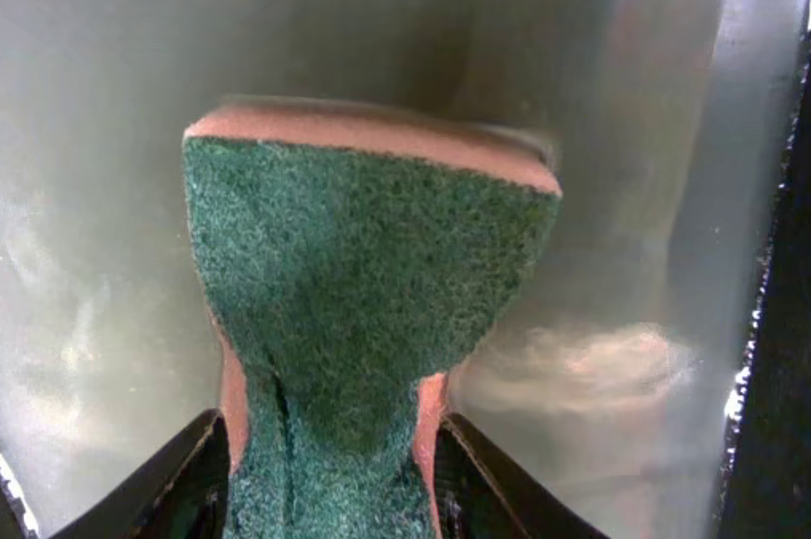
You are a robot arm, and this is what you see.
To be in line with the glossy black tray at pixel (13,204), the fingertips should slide 6 cm left.
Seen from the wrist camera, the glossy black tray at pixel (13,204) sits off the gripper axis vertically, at 4 cm up.
